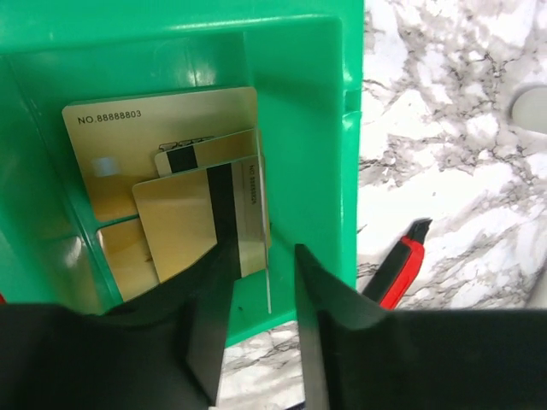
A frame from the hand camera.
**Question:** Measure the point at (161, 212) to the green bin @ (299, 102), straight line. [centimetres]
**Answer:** approx 8.7 centimeters

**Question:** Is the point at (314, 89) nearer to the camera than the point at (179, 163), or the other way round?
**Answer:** Going with the point at (314, 89).

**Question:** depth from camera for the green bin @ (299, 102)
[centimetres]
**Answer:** About 13.3 centimeters.

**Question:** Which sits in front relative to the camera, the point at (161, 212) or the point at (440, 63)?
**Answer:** The point at (161, 212), it seems.

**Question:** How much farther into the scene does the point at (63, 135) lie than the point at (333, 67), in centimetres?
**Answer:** The point at (63, 135) is farther by 3.4 centimeters.

